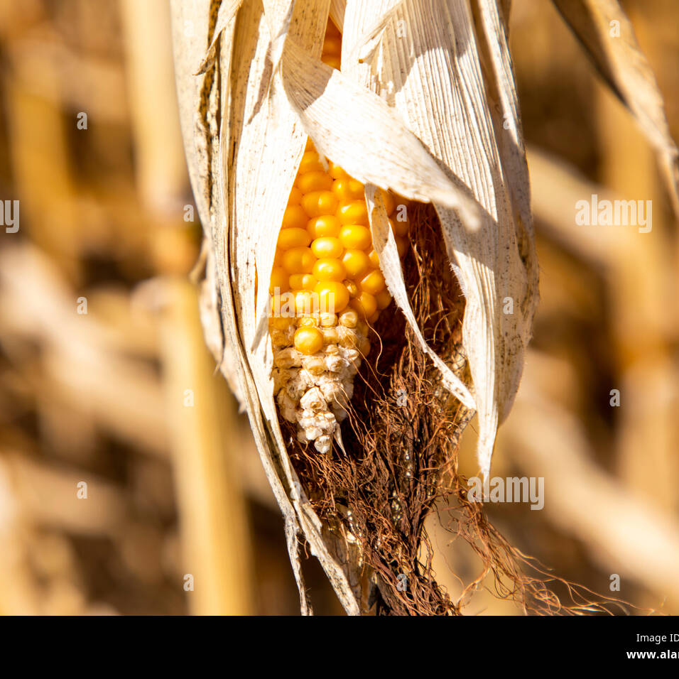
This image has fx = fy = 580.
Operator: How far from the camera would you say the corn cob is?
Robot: 6.4 inches.
